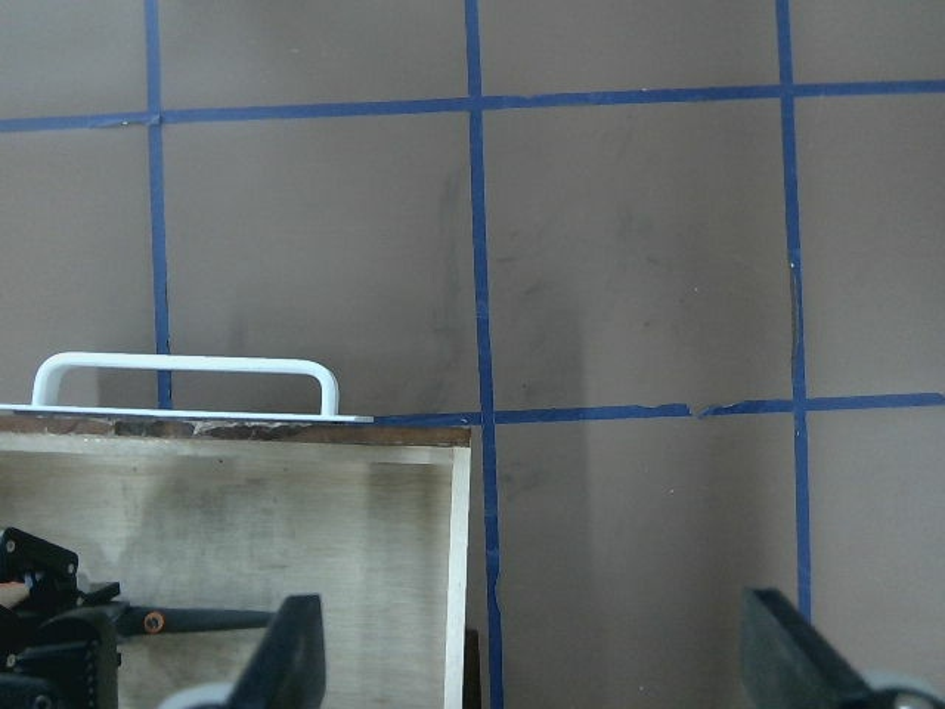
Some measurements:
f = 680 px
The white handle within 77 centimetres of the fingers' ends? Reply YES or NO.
YES
